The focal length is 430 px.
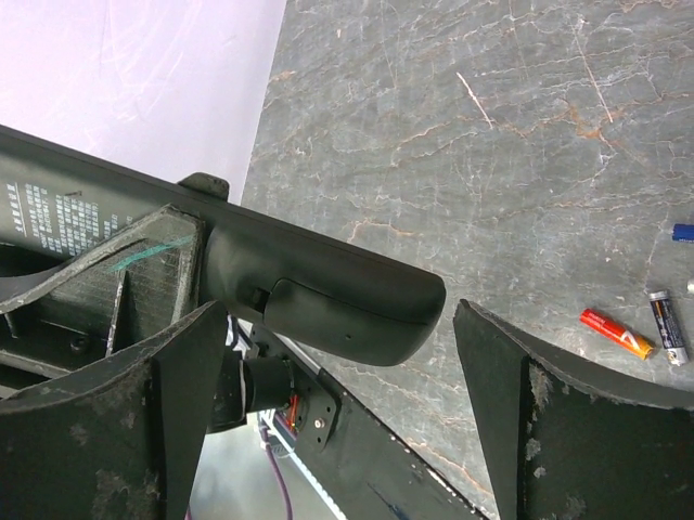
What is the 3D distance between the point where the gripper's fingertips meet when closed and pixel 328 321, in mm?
5

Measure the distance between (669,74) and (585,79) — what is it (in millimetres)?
50

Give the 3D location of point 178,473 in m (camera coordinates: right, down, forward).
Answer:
(-0.042, 0.054, 0.106)

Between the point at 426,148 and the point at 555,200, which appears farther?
the point at 426,148

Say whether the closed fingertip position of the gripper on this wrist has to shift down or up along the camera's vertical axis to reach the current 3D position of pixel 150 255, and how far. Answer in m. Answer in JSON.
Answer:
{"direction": "up", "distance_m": 0.020}

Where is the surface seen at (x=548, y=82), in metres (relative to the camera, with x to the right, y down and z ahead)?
(0.152, -0.133, 0.314)

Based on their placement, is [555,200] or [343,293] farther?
[555,200]

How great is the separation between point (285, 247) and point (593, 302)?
0.234 m

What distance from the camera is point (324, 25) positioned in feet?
1.739

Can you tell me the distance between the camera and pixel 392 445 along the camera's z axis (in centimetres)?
40.3

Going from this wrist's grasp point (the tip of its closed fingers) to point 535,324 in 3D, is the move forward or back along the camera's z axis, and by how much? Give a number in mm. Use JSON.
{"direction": "forward", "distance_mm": 162}

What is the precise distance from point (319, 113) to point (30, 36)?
0.356 m

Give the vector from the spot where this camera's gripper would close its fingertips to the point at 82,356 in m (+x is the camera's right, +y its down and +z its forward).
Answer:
(-0.100, 0.019, 0.014)

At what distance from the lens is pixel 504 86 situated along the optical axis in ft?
1.117

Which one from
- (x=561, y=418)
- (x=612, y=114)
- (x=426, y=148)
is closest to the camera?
(x=561, y=418)

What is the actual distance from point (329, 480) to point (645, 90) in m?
0.454

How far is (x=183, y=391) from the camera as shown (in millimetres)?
110

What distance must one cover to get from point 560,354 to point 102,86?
65.2 cm

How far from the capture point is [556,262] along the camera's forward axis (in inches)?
11.87

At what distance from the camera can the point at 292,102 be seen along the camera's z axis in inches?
22.65

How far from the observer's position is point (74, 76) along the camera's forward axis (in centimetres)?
54.2

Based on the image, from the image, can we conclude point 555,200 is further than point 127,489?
Yes

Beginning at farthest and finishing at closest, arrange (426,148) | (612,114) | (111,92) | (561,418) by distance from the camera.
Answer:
(111,92), (426,148), (612,114), (561,418)

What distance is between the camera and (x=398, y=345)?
6.18 inches

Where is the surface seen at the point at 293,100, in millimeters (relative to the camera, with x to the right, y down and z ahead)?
(-70, -218, 573)

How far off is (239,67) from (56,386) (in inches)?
26.24

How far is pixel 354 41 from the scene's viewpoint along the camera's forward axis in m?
0.484
